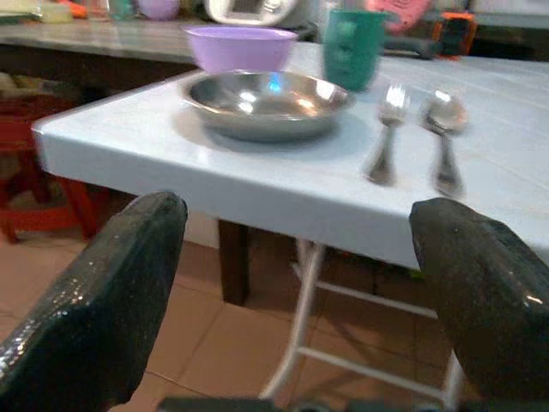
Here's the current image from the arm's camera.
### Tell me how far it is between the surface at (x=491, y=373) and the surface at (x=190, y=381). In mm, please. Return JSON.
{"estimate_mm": 905}

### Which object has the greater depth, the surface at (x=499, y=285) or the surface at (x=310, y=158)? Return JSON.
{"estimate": "surface at (x=310, y=158)"}

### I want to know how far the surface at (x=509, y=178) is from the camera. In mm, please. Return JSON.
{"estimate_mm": 253}

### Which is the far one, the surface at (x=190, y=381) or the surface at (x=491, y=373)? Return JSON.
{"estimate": "surface at (x=190, y=381)"}

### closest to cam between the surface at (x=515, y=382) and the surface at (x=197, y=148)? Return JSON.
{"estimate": "surface at (x=515, y=382)"}

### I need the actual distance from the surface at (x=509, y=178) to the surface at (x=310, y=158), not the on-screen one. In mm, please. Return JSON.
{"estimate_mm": 145}

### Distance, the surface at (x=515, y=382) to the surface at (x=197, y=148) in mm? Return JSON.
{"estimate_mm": 245}

